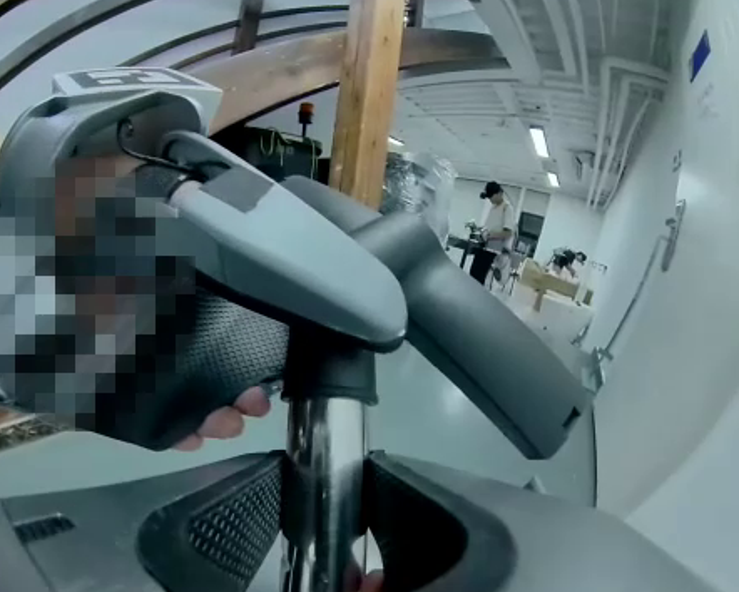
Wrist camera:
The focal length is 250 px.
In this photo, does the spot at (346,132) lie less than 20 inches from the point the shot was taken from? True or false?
False.
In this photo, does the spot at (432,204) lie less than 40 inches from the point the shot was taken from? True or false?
False.
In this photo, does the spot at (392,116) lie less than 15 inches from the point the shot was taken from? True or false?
False.
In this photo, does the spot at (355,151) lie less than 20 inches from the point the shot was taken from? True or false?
False.
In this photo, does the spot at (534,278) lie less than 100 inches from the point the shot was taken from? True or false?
False.
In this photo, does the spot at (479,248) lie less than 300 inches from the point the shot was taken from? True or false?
True.
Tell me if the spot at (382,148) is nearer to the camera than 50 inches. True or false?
True.
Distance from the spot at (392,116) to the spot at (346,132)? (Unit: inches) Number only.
7.6
